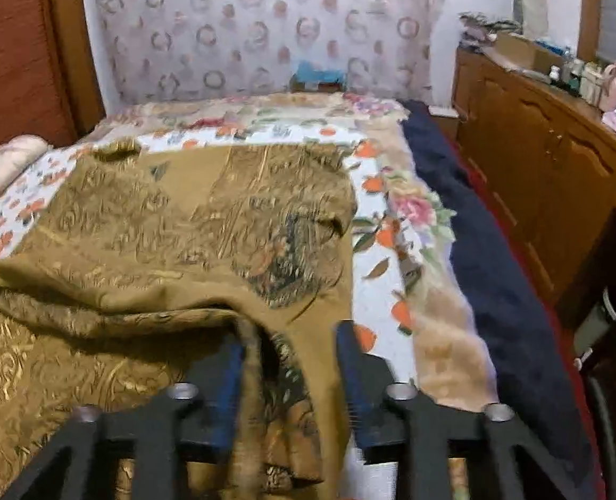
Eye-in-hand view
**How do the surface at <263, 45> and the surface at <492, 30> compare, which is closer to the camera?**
the surface at <492, 30>

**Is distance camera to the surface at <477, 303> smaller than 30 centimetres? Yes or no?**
no

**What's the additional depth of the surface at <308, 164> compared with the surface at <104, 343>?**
~13.9 centimetres

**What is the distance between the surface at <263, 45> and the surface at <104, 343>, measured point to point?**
~202.2 centimetres

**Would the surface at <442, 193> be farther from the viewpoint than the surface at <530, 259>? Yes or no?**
no

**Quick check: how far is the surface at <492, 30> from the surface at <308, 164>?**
~181.8 centimetres

